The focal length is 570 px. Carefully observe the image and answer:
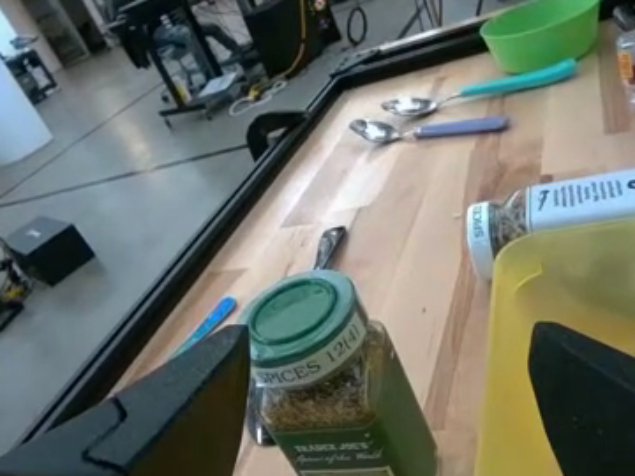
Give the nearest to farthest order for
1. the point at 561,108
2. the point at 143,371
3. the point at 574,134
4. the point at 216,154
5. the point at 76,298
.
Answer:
the point at 143,371 < the point at 574,134 < the point at 561,108 < the point at 76,298 < the point at 216,154

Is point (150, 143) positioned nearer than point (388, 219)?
No

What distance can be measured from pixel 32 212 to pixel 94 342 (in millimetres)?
2226

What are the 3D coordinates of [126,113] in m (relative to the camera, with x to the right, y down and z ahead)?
(-1.816, -1.183, 5.516)

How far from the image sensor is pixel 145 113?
5.409m

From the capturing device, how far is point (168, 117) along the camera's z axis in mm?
5153

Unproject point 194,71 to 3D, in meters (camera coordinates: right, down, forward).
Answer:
(-1.072, -1.464, 5.080)

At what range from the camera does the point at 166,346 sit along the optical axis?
409 mm

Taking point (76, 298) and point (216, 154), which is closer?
point (76, 298)

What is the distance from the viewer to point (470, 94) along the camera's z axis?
1.876ft

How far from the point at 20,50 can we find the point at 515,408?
6.263 m

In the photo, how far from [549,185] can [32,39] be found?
6071 mm

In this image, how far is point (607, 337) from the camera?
0.253 meters

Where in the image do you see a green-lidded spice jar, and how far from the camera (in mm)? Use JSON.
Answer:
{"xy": [334, 401], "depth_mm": 192}

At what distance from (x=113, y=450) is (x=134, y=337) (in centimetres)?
37.6

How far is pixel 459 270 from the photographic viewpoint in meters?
0.353

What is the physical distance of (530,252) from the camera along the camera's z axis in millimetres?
236

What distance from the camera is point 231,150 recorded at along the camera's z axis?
149.17 inches
